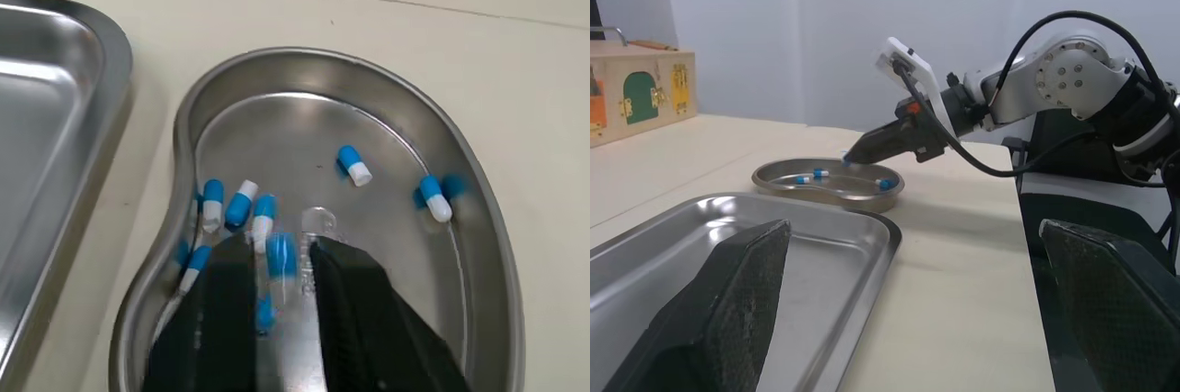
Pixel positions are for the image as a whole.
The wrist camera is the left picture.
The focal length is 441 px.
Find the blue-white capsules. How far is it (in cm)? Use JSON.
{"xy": [350, 165], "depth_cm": 17.9}
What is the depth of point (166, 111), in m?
0.195
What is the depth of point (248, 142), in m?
0.188
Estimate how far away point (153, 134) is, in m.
0.186
